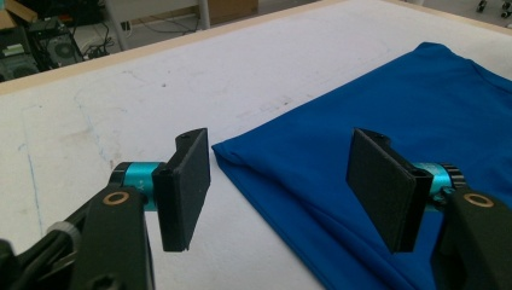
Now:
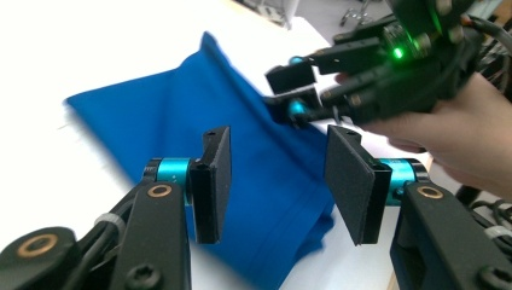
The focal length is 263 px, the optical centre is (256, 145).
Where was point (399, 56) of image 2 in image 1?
out of view
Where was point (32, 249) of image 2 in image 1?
on the gripper
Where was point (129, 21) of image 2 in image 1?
[338, 26]
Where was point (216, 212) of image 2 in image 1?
on the gripper
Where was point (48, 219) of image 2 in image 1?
hidden
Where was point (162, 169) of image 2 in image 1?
on the gripper
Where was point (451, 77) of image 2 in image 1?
out of view
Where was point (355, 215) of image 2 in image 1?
on the gripper
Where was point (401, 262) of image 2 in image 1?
on the gripper
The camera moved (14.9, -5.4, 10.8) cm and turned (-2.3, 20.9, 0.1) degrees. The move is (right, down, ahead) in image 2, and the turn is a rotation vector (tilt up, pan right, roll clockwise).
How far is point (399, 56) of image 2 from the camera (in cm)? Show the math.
Same point in image 1: out of view, so can't triangulate
Estimated depth ~ 16.3 cm
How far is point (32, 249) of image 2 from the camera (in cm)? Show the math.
Same point in image 1: it moves with the camera, so can't triangulate
Estimated depth ~ 5.2 cm
